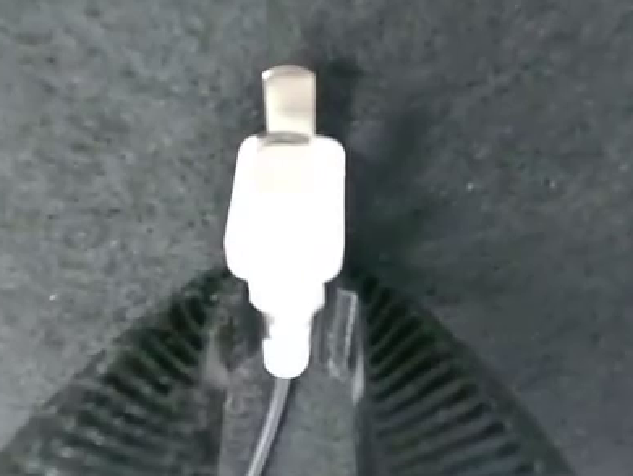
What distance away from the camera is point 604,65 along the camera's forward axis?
0.11 metres

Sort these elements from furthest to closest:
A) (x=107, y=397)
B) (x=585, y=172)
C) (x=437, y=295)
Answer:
(x=437, y=295) > (x=585, y=172) > (x=107, y=397)

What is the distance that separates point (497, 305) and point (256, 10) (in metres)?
0.07

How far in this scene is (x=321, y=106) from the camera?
120 mm

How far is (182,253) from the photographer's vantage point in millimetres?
139

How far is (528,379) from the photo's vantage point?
150mm

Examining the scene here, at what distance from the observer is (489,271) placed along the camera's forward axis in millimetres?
136

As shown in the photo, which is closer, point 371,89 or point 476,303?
point 371,89

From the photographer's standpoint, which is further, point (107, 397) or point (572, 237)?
point (572, 237)

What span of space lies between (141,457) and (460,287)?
7.0cm

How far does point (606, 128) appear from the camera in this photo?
4.56 inches

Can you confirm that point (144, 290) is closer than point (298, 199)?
No

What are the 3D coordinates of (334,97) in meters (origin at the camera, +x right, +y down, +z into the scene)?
(0.003, -0.023, 0.119)

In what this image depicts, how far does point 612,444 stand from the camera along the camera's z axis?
0.517 ft

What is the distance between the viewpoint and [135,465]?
0.296ft

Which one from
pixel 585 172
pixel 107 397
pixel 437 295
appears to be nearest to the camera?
pixel 107 397

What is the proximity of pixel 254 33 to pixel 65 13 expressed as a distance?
0.03 meters

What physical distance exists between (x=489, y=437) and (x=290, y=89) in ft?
0.19

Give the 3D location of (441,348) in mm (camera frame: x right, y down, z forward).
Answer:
(18, 16, 108)

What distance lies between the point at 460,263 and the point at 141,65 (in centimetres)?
6.6

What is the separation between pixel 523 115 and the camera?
0.12 meters

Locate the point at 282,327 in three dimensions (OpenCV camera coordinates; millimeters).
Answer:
(-6, 15, 125)

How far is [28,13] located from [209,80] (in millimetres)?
30
